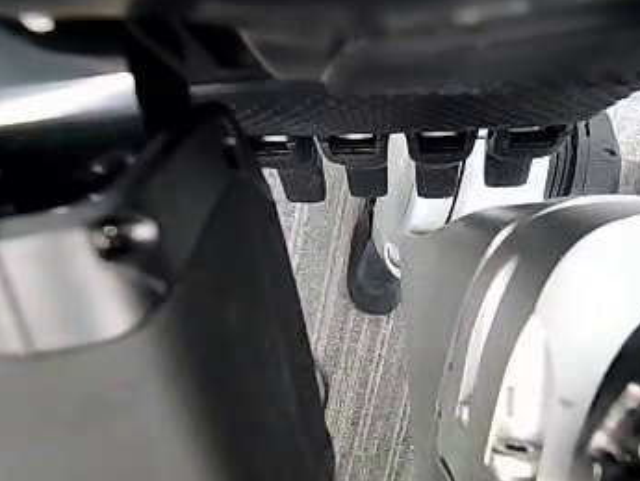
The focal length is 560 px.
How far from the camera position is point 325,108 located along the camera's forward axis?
0.087 metres

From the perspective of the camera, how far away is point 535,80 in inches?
2.58

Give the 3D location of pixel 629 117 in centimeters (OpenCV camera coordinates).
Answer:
(34.5, -13.8, 60.8)

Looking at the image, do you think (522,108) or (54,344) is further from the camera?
(522,108)

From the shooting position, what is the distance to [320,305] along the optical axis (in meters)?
0.660

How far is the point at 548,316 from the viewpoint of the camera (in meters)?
0.109

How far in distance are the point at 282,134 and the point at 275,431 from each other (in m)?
0.057

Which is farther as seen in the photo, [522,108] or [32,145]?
[522,108]

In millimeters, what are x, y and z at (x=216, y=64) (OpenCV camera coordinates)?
(-11, -20, 68)

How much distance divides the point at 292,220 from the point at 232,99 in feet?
1.863

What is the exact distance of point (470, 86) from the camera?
67 mm

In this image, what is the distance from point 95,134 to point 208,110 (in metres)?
0.014

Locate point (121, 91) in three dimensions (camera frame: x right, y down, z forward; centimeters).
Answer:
(-1.8, -1.3, 5.5)

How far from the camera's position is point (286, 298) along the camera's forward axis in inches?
2.81

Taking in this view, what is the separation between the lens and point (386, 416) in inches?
26.47

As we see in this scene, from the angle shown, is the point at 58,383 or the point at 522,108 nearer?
the point at 58,383

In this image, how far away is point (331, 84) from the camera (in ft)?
0.225

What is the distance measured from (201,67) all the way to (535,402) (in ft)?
0.275

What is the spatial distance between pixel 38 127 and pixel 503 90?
2.13 inches

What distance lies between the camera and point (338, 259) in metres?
0.651
